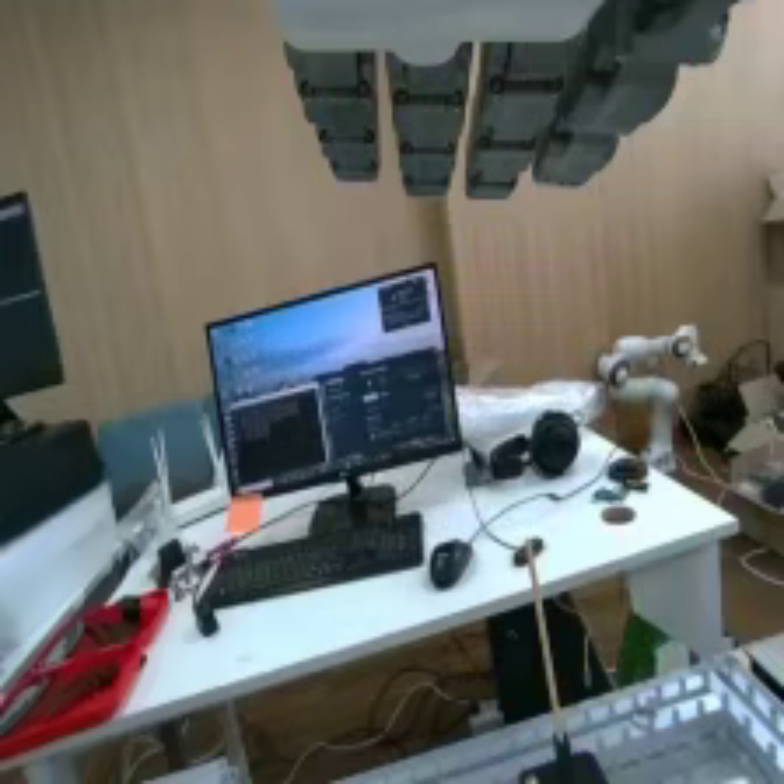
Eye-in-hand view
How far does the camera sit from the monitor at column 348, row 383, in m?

1.084m

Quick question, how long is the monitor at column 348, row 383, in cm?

53.3cm

